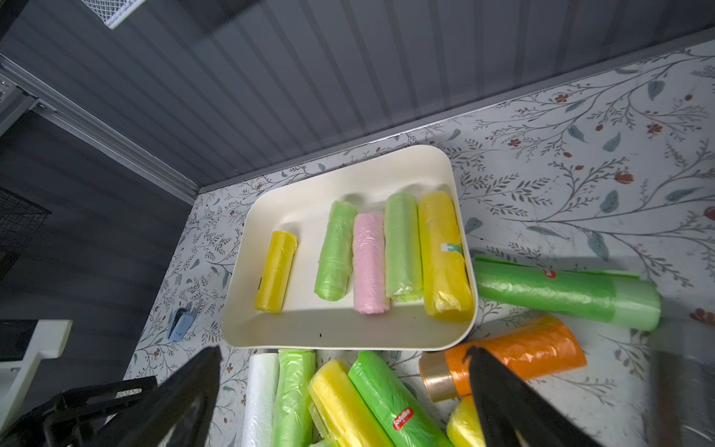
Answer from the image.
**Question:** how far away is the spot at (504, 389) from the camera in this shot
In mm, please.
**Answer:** 74 mm

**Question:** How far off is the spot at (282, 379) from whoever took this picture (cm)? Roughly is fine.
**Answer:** 34 cm

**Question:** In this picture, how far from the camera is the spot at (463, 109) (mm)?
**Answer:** 462 mm

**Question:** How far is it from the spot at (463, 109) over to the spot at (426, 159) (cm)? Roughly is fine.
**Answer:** 17 cm

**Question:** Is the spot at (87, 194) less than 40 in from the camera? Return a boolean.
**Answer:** true

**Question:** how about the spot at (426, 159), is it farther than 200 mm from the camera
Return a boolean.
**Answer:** true

